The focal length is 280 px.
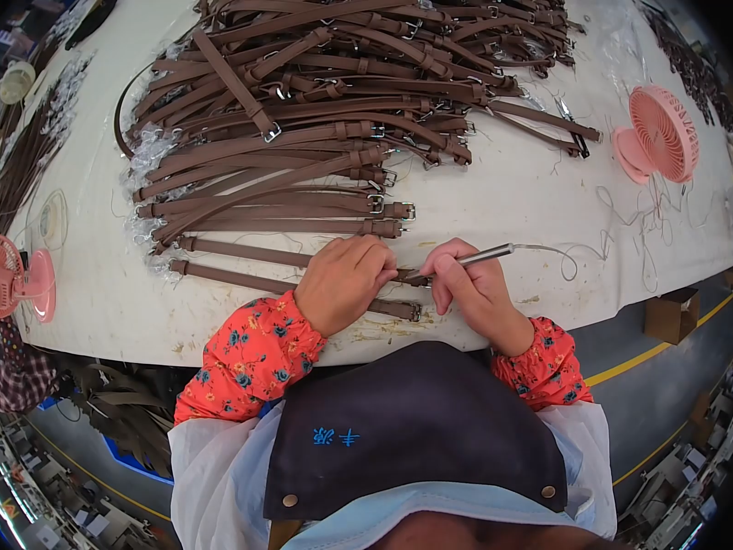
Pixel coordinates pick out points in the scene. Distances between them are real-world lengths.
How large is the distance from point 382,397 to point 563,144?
1.314 feet

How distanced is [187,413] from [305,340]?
17.6cm

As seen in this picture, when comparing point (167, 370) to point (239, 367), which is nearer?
point (239, 367)

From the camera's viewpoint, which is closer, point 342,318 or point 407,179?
point 342,318

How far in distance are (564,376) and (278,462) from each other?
12.69 inches

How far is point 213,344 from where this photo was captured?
29.2 cm

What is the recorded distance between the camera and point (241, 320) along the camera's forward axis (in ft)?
0.922

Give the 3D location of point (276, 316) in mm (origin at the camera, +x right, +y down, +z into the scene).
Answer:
(-92, 42, 274)

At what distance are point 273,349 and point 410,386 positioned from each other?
137 millimetres

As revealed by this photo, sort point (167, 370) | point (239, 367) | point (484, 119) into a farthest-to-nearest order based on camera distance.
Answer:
point (167, 370) → point (484, 119) → point (239, 367)

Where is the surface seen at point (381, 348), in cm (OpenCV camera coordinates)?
(1.9, 8.8, 33.1)

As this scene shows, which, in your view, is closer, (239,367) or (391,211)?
(239,367)

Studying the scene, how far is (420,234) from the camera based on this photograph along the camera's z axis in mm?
327

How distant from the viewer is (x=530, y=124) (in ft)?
0.987

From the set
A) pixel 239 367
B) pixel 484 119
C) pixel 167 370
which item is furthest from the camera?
pixel 167 370

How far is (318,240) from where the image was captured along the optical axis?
32.9 centimetres

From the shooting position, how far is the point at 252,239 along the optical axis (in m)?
0.330

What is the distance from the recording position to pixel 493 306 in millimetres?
243

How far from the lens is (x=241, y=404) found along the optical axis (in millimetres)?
275

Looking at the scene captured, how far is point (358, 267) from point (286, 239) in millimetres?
112

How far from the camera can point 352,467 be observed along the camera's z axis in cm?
18.0

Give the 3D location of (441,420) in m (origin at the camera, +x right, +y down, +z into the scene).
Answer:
(0.066, 0.124, 0.212)

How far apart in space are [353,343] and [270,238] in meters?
0.164
